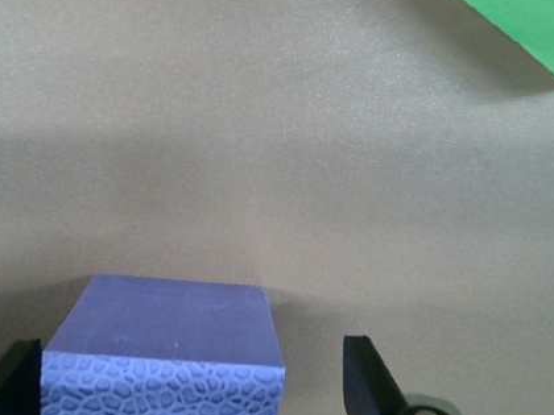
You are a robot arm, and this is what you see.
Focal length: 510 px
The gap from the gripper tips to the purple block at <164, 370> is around 1.8in.
